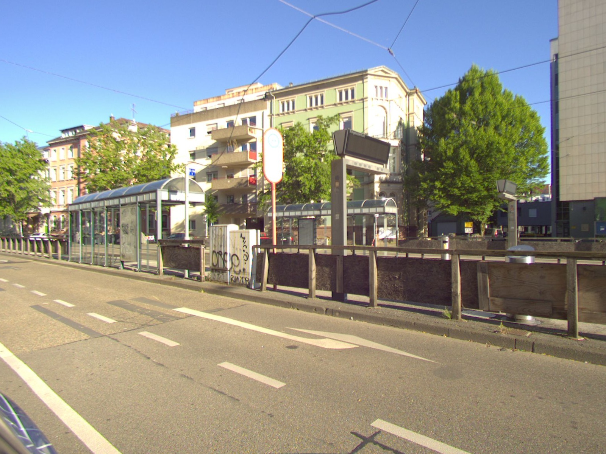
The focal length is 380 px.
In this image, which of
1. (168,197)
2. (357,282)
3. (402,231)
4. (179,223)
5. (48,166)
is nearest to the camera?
(357,282)

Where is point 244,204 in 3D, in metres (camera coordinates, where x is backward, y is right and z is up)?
(-42.95, -6.54, 2.54)

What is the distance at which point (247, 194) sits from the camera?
139ft

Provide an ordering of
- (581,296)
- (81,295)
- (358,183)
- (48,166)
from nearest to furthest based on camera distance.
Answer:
(581,296), (81,295), (358,183), (48,166)

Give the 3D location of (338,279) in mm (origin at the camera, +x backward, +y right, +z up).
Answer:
(-7014, 666, -950)

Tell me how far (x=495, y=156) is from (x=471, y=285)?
88.0 feet

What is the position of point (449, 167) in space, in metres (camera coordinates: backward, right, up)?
(-28.51, 11.15, 4.44)

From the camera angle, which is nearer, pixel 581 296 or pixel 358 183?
pixel 581 296

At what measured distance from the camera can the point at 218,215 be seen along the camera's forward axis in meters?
42.2

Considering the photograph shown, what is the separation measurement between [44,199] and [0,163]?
6955 millimetres

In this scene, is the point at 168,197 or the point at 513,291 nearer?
the point at 513,291

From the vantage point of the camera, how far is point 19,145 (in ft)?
187

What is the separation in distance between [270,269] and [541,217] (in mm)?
67726

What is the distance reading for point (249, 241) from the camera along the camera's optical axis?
876 cm

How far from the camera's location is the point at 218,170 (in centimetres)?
4431

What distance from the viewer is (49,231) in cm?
6172

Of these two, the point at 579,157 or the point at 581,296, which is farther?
the point at 579,157

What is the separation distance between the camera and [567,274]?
459cm

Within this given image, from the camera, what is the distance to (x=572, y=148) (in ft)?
107

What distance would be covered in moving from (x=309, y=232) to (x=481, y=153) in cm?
1570

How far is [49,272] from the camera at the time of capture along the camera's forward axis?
14465 mm

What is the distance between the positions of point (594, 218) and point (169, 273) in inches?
1386

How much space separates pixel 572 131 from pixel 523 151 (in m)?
6.69
